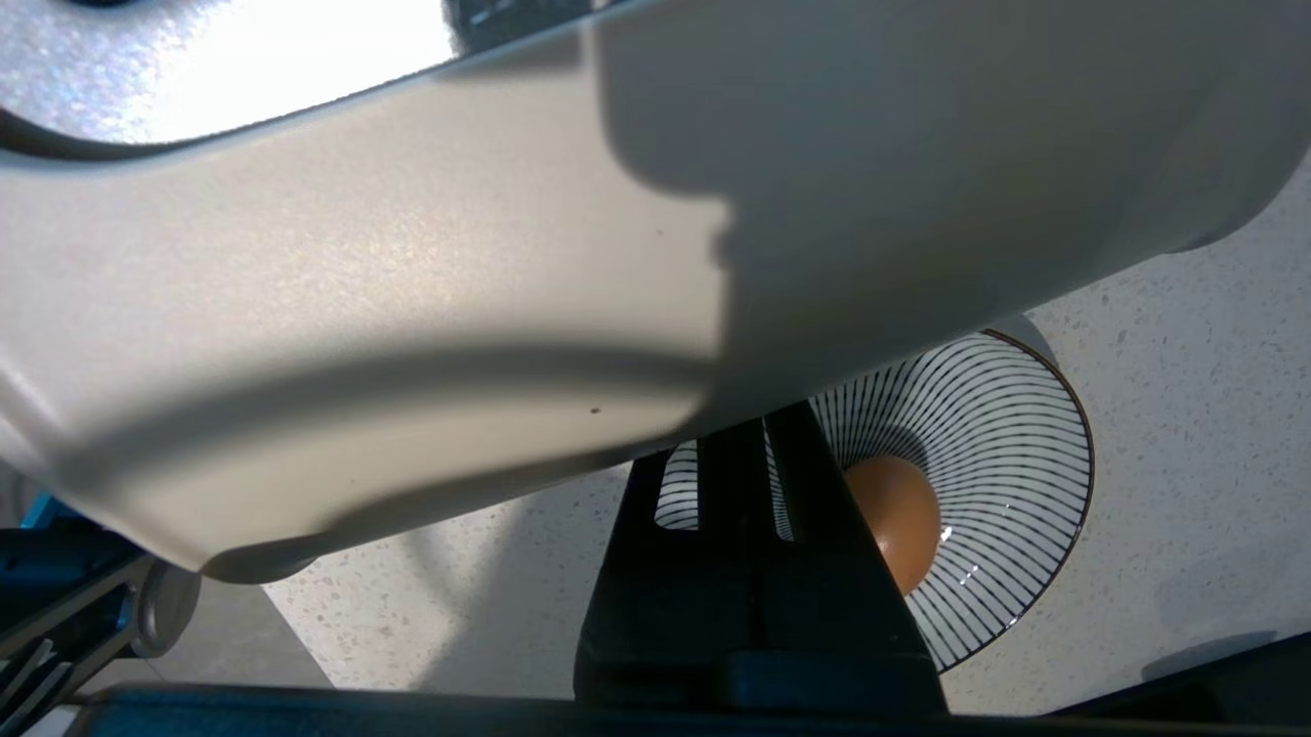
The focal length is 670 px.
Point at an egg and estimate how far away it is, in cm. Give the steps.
Pixel: (889, 487)
Opposite edges: (875, 457), (929, 566)
Apparent size = √((929 - 875)² + (566 - 457)²) = 122 px
Real size ≈ 4.2 cm
Depth = focal length · real size / apparent size = 670 · 4.2 / 122 = 23.1 cm
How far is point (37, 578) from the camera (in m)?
0.537
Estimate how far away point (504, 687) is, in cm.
29.3
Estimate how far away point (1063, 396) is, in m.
0.232
